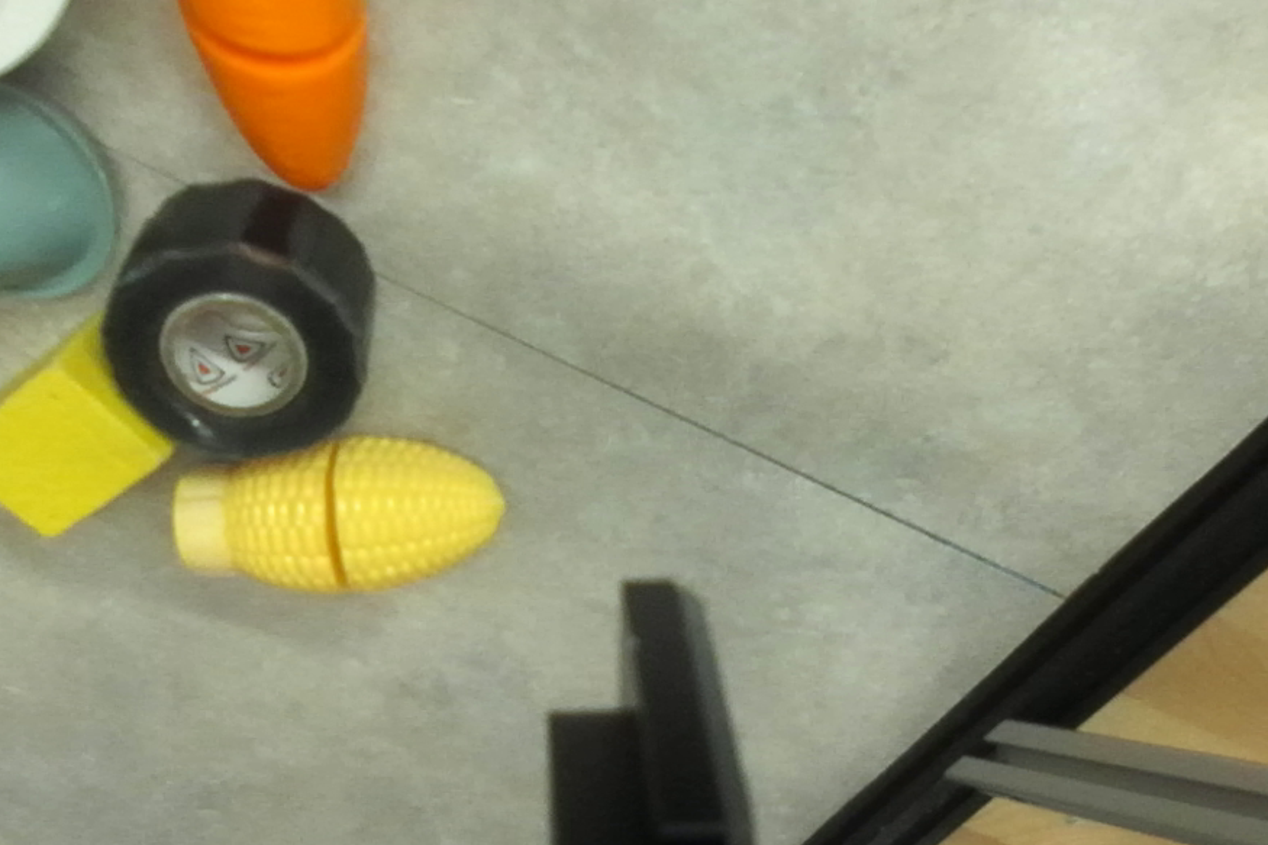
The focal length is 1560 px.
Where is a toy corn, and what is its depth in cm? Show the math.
Pixel: (345, 516)
Edges: (171, 519), (504, 509)
Size in the image = √((504 − 171)² + (519 − 509)²) = 333 px
Actual size ≈ 7.9 cm
Distance = focal length × actual size ÷ size in the image = 1560 × 7.9 ÷ 333 = 37.0 cm
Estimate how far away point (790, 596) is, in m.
0.420
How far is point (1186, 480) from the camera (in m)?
0.389
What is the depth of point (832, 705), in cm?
44.8
